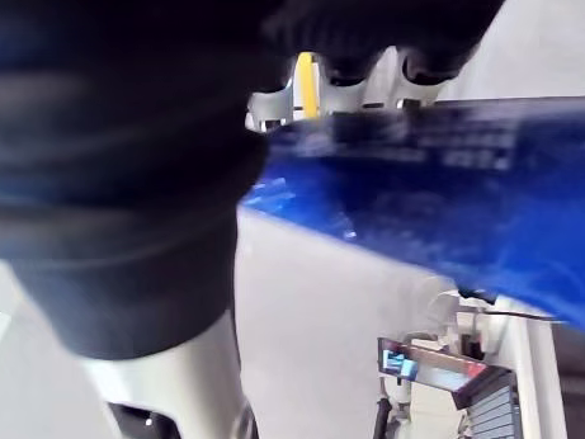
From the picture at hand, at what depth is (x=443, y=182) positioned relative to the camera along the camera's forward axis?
108 mm

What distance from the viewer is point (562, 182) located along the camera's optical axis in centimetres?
8.0

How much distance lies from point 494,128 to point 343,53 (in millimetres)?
43

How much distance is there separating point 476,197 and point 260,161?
55mm

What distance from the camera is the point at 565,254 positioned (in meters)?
0.086

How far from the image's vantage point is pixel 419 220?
0.117 m

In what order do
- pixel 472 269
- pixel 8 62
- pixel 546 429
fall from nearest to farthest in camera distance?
1. pixel 8 62
2. pixel 472 269
3. pixel 546 429

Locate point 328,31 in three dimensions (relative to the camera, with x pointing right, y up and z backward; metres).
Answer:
(0.006, 0.032, -0.070)

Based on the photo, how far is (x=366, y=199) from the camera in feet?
0.426

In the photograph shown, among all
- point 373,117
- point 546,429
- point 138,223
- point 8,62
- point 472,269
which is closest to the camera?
point 8,62

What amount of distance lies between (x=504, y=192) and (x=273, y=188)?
0.256 ft

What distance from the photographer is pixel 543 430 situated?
82.9 cm

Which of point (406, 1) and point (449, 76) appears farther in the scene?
point (449, 76)

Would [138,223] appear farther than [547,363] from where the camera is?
No

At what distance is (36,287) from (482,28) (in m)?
0.118

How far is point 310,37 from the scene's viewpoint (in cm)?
7.1

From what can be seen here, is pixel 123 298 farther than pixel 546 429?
No

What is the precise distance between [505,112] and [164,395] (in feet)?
0.419

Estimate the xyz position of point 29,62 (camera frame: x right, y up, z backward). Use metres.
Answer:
(-0.035, 0.021, -0.053)

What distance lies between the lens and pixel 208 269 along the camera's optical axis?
0.101 metres

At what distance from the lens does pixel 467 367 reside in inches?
40.82

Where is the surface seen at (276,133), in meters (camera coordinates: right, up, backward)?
(-0.005, 0.030, -0.139)

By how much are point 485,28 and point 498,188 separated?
3.5cm
